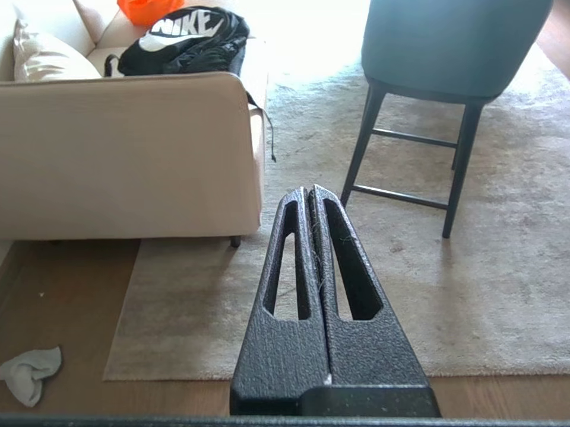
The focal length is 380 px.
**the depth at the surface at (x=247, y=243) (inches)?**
I'd say 51.9 inches.

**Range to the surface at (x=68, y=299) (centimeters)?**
Looks like 120.2 centimeters.

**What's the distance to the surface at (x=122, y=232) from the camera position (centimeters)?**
Maybe 114.7 centimeters.

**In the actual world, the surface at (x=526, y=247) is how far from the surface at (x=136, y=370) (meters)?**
Approximately 1.284 meters.

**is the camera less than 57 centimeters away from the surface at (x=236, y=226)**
No.

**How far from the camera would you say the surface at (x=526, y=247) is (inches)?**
Depth: 50.7 inches.

